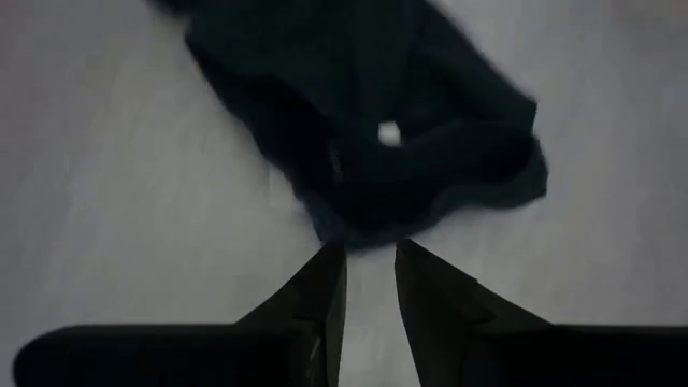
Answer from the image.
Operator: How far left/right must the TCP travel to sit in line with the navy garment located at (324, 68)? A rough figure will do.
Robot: Around 2 centimeters to the left.
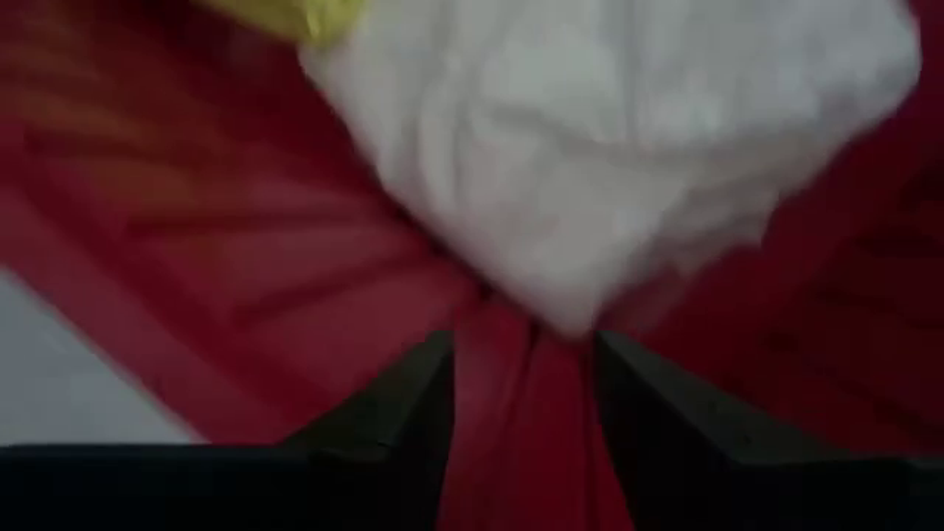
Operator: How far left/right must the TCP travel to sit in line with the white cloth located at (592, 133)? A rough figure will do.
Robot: Around 4 centimeters to the right.
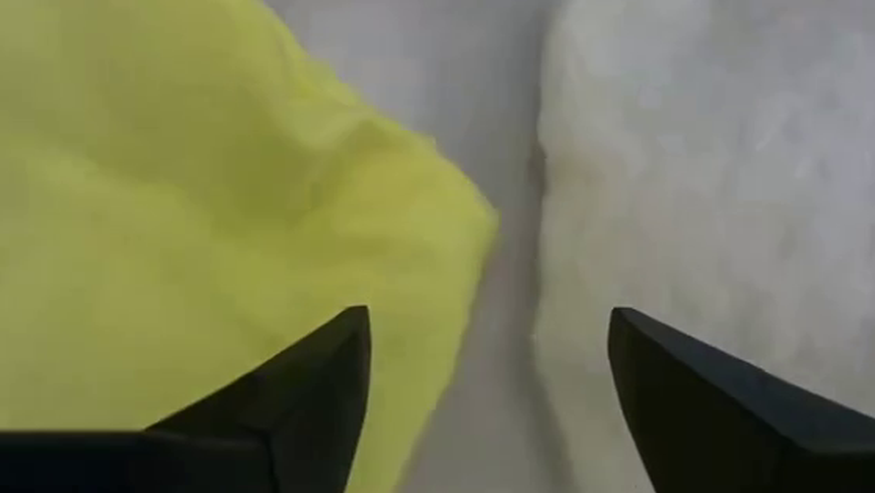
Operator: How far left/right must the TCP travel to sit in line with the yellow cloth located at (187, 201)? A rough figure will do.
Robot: Around 8 centimeters to the left.
